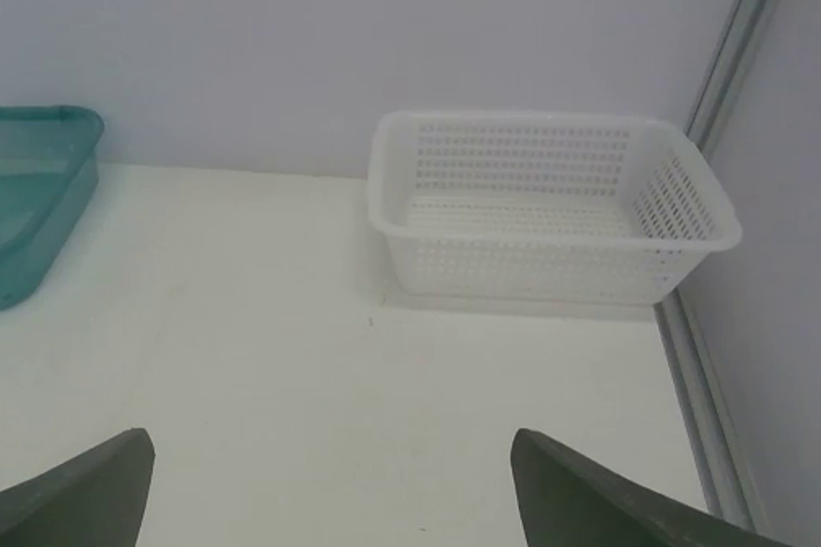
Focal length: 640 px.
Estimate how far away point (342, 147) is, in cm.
85.3
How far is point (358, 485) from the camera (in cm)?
52.7
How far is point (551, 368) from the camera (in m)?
0.626
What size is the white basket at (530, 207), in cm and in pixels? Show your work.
Real size ~ 35.8 cm
Opposite edges: (369, 198), (734, 216)
Apparent size = sqrt((734 - 369)**2 + (216 - 198)**2) = 365 px
